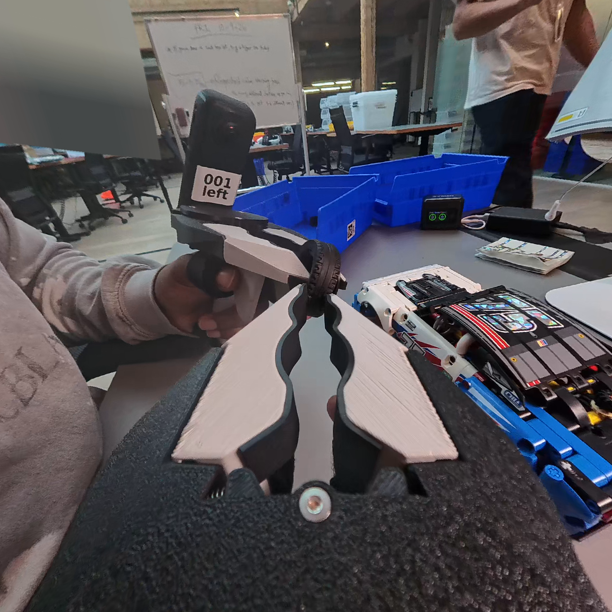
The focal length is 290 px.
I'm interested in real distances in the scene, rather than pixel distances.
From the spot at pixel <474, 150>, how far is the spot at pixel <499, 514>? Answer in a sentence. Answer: The actual distance between the spot at pixel <474, 150> and the spot at pixel <499, 514> is close to 20.8ft.
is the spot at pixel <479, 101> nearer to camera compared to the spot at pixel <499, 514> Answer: No.
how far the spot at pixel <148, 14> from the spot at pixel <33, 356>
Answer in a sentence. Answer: The segment joining the spot at pixel <148, 14> and the spot at pixel <33, 356> has a length of 23.7ft.
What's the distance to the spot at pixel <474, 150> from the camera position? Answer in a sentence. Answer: Relative to the camera, the spot at pixel <474, 150> sits at a depth of 16.4ft.
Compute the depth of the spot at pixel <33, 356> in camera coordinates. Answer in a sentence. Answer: The z-distance from the camera to the spot at pixel <33, 356> is 0.7ft.
